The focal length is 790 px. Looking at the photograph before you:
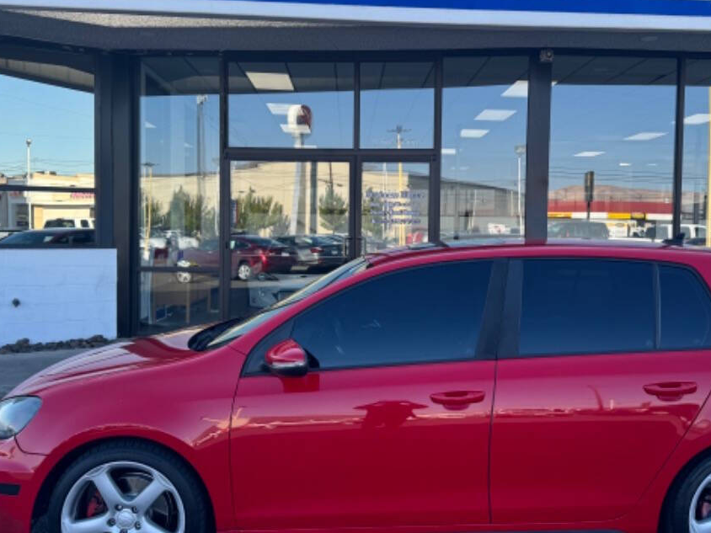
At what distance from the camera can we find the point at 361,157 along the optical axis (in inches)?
400

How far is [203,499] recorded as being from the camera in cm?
367

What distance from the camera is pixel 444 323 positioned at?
3.77 meters

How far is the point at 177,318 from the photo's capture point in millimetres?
10856

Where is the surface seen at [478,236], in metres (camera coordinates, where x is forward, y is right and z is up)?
(10.13, 1.59, 0.39)

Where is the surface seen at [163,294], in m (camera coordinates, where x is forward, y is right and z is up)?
(10.81, -2.57, -0.37)

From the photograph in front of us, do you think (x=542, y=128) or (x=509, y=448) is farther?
(x=542, y=128)

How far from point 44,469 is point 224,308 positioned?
22.6ft

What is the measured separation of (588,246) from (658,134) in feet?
23.3

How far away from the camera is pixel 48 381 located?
3978mm

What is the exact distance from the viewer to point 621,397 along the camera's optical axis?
141 inches

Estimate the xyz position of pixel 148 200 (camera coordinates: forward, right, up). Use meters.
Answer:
(10.76, -2.76, 0.88)

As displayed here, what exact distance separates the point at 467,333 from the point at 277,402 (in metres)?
0.94

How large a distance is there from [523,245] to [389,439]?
121 centimetres

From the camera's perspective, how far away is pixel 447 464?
3.58 m

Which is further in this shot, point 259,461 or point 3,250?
point 3,250

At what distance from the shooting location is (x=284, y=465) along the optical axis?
11.8 ft

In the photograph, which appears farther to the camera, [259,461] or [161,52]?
[161,52]

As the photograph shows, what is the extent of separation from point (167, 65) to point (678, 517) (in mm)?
8903

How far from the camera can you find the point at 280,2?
8149mm

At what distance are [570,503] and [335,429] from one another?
1.14 metres
